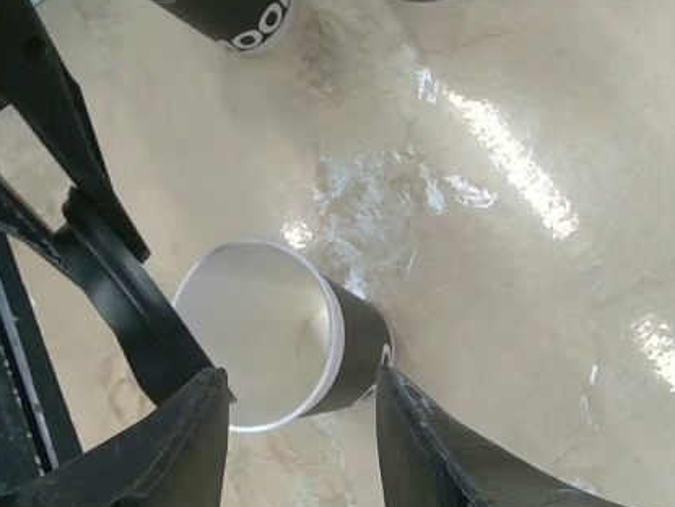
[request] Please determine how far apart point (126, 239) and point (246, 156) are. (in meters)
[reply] Around 0.230 m, point to point.
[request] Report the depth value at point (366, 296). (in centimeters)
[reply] That's 38.1 cm.
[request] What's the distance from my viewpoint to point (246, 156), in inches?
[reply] About 17.5 in from the camera.
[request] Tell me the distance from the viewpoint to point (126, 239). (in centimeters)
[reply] I'd say 22.2 cm.
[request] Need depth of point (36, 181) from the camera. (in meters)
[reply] Depth: 0.537 m.
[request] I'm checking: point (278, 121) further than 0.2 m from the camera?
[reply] yes
